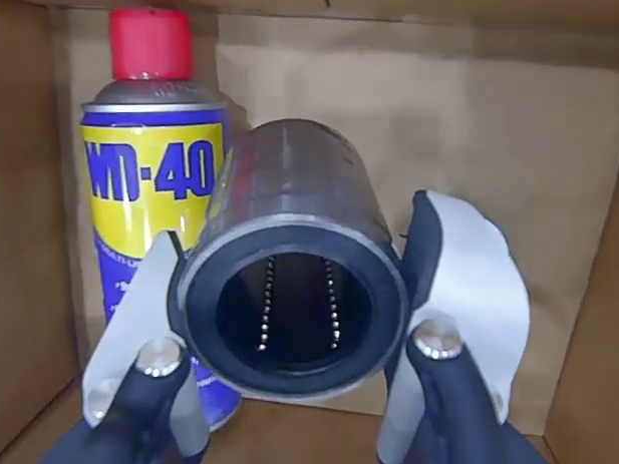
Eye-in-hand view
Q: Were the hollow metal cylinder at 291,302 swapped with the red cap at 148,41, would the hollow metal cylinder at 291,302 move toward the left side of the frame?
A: Yes.
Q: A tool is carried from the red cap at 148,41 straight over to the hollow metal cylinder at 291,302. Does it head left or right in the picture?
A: Right.
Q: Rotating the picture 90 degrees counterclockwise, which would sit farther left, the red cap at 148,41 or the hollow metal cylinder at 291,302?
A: The red cap.
